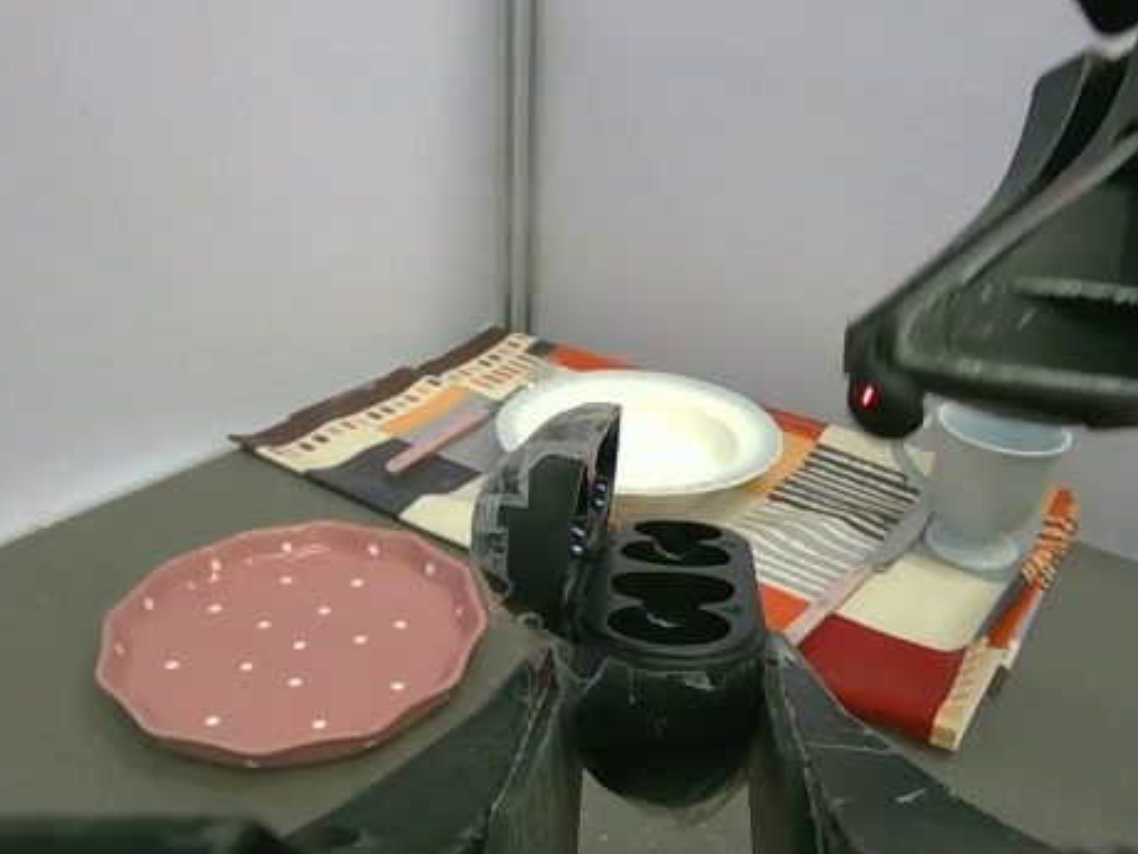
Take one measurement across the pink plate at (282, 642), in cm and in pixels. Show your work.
True span: about 19.5 cm
Edges: (96, 672), (485, 619)
Span in pixels = sqrt((485 - 96)^2 + (672 - 619)^2) = 393 px
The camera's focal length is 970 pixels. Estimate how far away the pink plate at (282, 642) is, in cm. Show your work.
Depth = focal length * true span / span in pixels = 970 * 19.5 / 393 = 48.1 cm
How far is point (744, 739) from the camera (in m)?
0.119
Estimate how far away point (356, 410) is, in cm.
78.5
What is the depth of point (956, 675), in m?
0.540
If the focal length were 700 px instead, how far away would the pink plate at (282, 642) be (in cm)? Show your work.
Depth = focal length * true span / span in pixels = 700 * 19.5 / 393 = 34.7 cm
